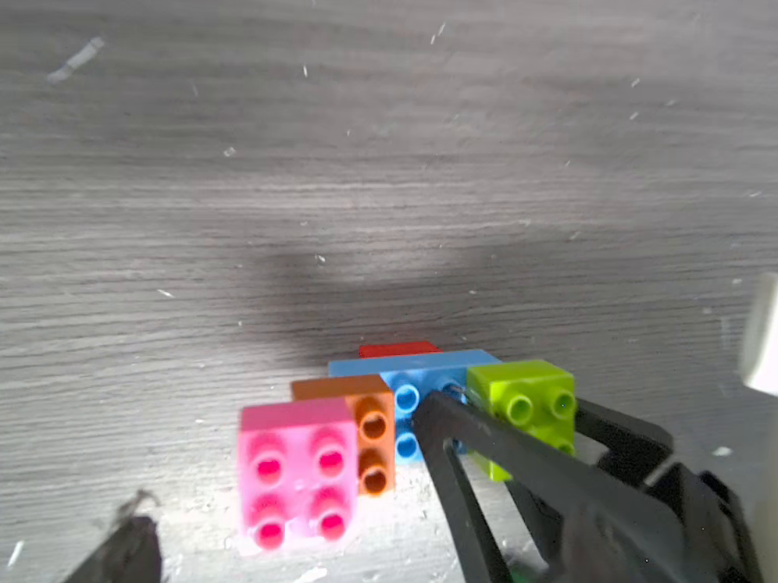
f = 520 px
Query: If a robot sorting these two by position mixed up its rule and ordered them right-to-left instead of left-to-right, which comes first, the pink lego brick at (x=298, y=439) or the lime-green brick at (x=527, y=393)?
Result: the lime-green brick
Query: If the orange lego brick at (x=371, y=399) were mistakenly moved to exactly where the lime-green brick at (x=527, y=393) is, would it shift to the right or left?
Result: right
